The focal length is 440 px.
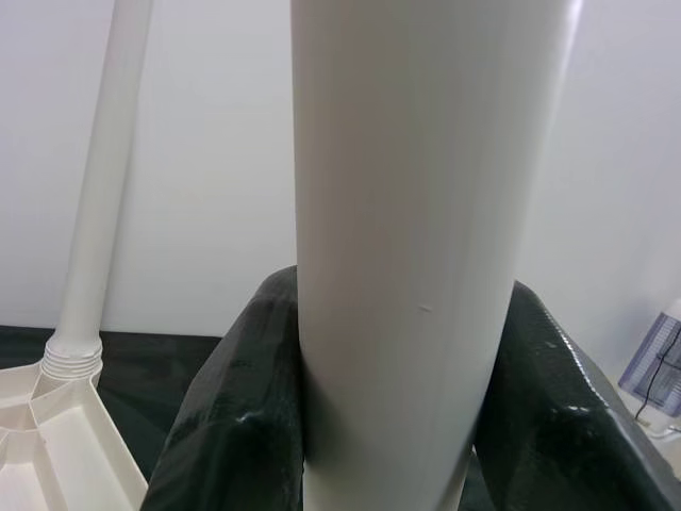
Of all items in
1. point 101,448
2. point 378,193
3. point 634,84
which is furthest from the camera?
point 634,84

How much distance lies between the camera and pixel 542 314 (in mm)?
67

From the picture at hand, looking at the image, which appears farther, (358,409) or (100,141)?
(100,141)

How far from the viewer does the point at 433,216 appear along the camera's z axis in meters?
0.053

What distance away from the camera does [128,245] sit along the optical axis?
523 millimetres

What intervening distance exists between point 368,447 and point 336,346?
17 mm

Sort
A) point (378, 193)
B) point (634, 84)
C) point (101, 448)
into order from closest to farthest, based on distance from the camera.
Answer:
point (378, 193) < point (101, 448) < point (634, 84)

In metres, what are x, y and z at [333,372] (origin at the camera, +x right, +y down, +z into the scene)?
(-0.001, 0.017, 0.062)

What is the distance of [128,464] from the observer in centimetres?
36.4

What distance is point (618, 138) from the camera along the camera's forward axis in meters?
0.778

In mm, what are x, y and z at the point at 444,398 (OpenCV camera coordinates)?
(14, 21, 61)

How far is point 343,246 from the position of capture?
5.6 centimetres

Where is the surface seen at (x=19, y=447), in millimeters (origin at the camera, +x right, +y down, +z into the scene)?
(-268, 164, 356)

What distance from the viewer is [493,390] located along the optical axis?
0.066 metres

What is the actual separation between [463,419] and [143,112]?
0.513m

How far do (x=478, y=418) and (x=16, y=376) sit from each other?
48.1 centimetres

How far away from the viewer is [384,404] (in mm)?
60

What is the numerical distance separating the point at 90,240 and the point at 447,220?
0.503 meters

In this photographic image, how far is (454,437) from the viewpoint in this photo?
66mm

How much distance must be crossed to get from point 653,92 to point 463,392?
0.959 metres

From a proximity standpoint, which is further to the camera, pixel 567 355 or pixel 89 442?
pixel 89 442

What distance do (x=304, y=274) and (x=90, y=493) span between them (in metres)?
0.387

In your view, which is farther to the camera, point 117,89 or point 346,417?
point 117,89
